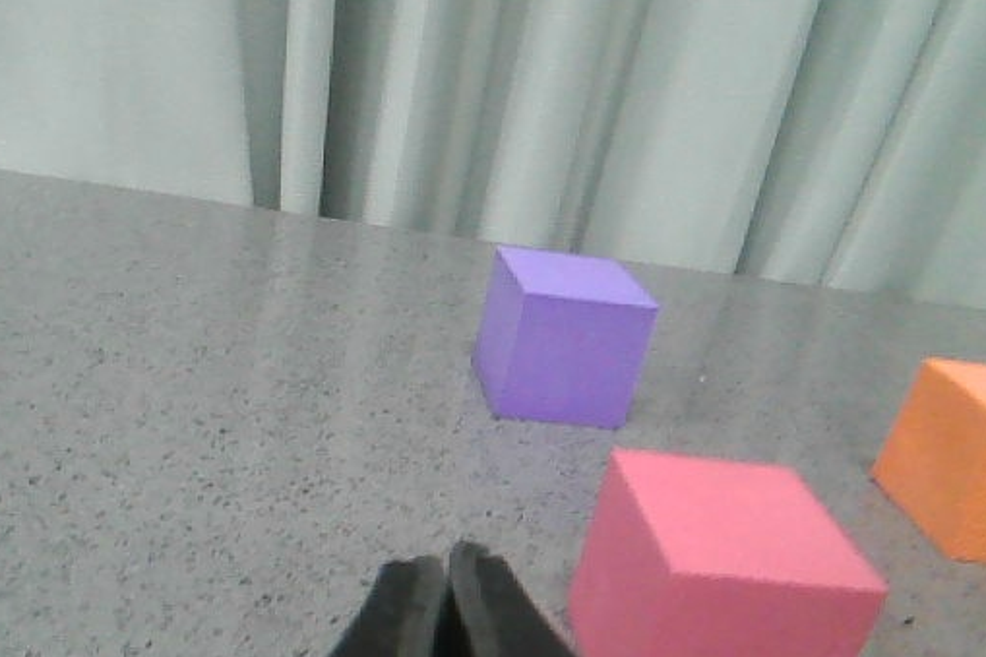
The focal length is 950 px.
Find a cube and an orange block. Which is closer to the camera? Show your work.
Cube: pixel (725, 603), depth ≈ 24.1 cm
Orange block: pixel (967, 462), depth ≈ 37.6 cm
Depths: 24.1 < 37.6
Closer: cube
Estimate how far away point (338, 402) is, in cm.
40.9
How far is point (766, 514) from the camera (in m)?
0.267
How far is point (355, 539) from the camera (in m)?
0.322
